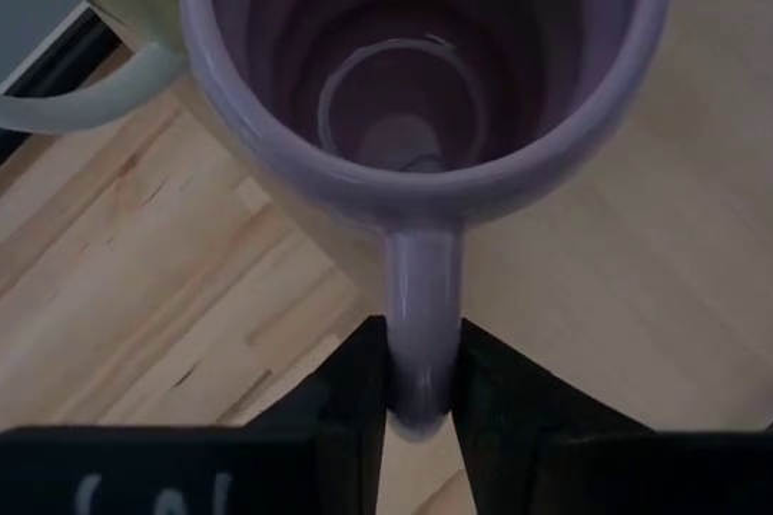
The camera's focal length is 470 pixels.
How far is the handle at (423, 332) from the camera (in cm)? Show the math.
Real size ≈ 1.3 cm
Endpoints: (388, 332), (458, 332)
Size in the image = 458 - 388 = 70 px
Depth = focal length · real size / size in the image = 470 · 1.3 / 70 = 8.7 cm
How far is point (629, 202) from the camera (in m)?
0.18
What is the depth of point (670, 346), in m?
0.18
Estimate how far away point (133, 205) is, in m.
0.33
